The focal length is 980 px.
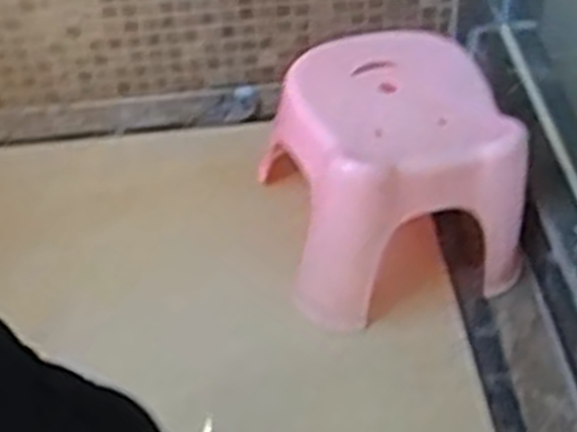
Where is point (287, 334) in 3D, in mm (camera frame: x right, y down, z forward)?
(-2, 147, 1218)

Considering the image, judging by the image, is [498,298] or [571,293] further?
[498,298]

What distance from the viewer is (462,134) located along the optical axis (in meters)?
1.146

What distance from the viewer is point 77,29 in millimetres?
1439

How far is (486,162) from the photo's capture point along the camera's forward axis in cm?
112.1

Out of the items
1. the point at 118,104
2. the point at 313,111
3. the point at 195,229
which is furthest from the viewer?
the point at 118,104

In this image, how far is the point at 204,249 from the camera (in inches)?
51.90

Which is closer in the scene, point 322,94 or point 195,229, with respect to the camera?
point 322,94

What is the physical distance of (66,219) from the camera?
1374mm

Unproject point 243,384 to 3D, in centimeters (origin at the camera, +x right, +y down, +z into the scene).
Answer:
(-5.4, 20.3, 118.5)

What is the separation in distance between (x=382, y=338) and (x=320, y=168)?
22.1 centimetres

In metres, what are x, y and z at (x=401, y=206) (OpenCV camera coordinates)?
(0.125, -0.011, 1.086)

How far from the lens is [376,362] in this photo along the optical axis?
117.4cm

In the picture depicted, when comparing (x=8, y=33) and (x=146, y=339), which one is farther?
(x=8, y=33)

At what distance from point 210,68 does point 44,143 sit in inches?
10.82

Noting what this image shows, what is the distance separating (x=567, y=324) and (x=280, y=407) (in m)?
0.345

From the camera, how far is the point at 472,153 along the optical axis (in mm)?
1123

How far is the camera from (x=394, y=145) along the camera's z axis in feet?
3.721

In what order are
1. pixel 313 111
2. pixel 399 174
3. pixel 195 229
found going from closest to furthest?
pixel 399 174, pixel 313 111, pixel 195 229

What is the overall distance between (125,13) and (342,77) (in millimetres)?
393

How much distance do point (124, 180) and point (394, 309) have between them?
0.445 metres

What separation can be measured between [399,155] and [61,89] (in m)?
0.646

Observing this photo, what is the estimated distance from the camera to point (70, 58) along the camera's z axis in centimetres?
148.0
